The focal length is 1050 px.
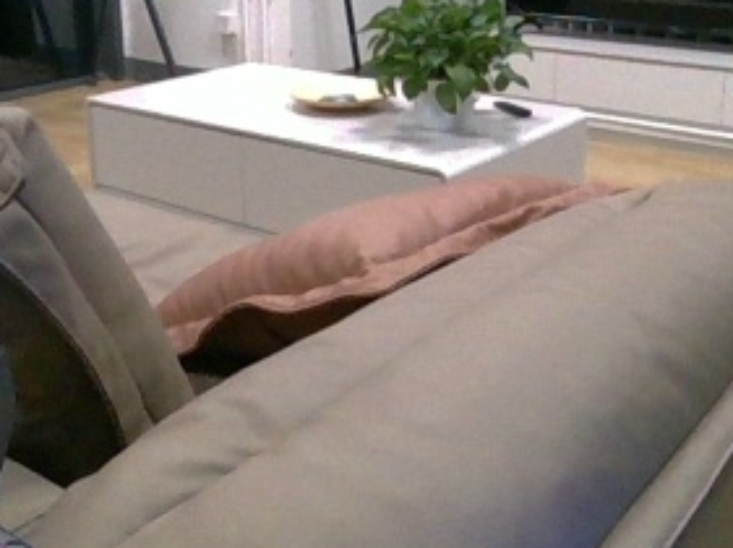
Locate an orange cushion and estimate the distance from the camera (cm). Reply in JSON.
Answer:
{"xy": [363, 257], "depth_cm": 100.7}

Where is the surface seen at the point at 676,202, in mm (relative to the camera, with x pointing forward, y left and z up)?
(973, -287, 67)

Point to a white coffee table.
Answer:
(324, 131)

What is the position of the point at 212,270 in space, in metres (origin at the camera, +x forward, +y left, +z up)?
(1.131, 0.168, 0.005)

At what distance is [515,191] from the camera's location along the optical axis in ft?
3.82

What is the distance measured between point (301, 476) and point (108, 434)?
0.677 ft

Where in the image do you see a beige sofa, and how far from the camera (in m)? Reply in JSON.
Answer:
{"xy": [429, 434], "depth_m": 0.575}

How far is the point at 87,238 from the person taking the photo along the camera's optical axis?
0.67 meters

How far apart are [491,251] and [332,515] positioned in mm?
438

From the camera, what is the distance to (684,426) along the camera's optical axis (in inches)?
27.35

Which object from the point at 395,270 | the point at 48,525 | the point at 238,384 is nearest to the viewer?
the point at 48,525

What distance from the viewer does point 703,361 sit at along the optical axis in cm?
74.3

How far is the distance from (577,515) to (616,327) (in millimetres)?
181

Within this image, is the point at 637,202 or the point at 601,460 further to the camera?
the point at 637,202

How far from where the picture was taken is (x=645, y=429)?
2.163ft

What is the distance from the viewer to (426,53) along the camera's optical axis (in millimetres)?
2466

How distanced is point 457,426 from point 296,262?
48.9 cm

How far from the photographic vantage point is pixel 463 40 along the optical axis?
244.9 centimetres

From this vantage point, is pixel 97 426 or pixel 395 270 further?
pixel 395 270

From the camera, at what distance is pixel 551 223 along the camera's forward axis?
0.97m
